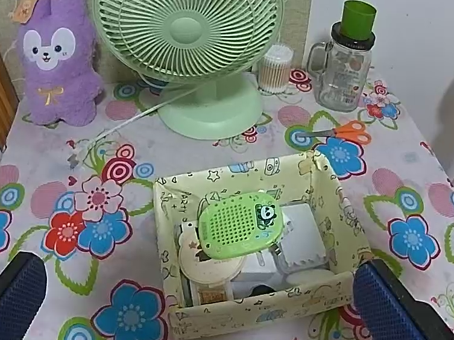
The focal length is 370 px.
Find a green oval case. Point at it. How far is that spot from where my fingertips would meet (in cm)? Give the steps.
Where the fingertips would meet: pixel (196, 245), depth ≈ 13.1 cm
Green oval case: pixel (242, 225), depth ≈ 38.5 cm
Forward = object depth - fingertip depth = 38.5 - 13.1 = 25.4 cm
Right of the fingertips ≈ 4.8 cm
Down from the fingertips ≈ 4.5 cm
Straight-line distance = √(forward² + right² + down²) = √(25.4² + 4.8² + 4.5²) = 26.2 cm
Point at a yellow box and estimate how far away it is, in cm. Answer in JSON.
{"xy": [257, 308], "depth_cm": 30.3}
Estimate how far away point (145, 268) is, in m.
0.423
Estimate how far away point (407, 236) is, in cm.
43.2
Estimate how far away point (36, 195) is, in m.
0.499
